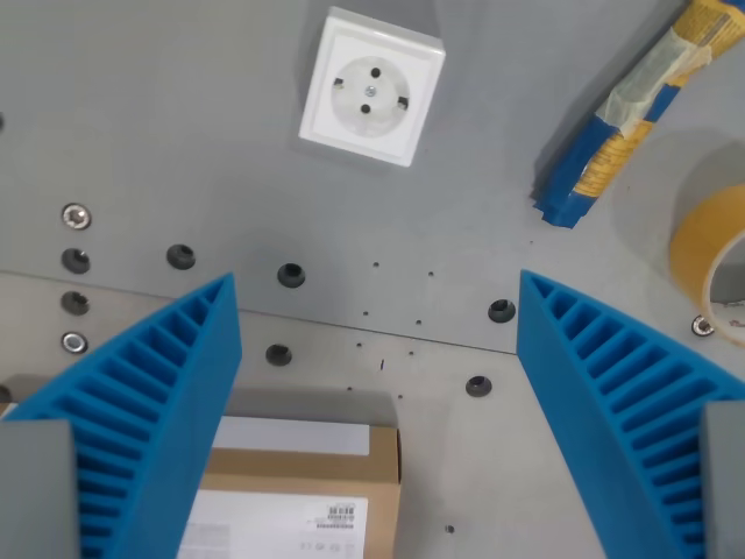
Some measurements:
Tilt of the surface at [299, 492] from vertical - 84 degrees
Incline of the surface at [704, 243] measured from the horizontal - 90 degrees
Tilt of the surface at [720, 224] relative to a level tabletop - 89 degrees
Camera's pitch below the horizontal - 64 degrees
